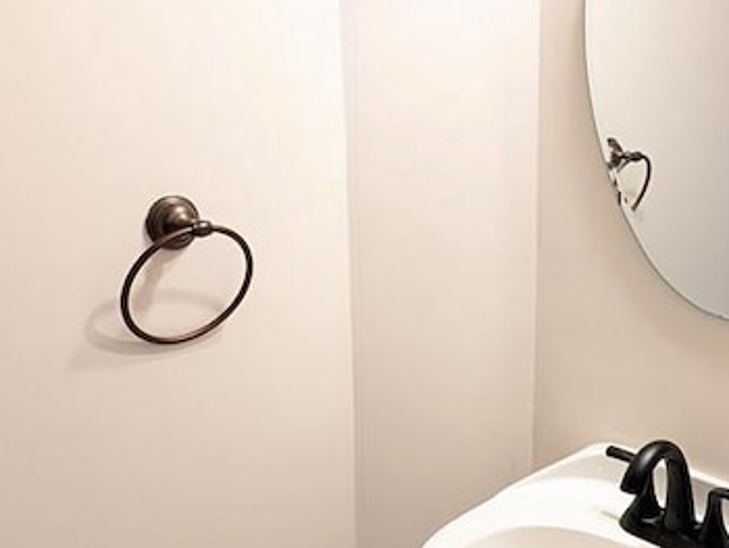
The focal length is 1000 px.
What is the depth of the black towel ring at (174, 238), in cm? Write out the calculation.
Opposite edges: (177, 195), (177, 349)
Actual span ≈ 18.7 cm
Span in pixels = 349 − 195 = 154 px
Distance from the camera = focal length × actual span / span in pixels = 1000 × 18.7 / 154 = 121.4 cm
